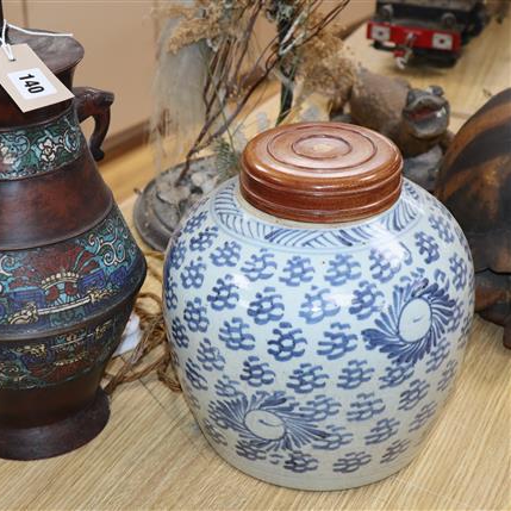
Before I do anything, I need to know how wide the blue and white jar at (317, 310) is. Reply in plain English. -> Somewhere near 0.216 metres.
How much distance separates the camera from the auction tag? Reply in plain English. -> Somewhere near 0.969 metres.
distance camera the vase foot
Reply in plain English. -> Around 1.116 metres.
